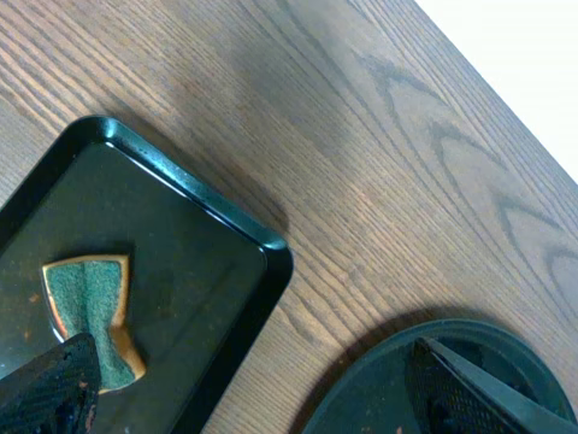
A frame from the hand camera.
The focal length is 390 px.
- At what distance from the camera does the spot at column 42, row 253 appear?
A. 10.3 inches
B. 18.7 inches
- A
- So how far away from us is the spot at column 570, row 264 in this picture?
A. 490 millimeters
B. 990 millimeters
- A
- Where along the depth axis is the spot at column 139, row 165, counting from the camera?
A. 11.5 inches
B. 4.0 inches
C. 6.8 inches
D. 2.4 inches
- A
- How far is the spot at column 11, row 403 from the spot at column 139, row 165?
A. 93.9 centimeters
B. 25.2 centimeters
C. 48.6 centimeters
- B
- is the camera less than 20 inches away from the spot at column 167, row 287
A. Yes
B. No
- A
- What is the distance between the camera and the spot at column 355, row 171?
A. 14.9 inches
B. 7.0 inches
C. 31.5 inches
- A
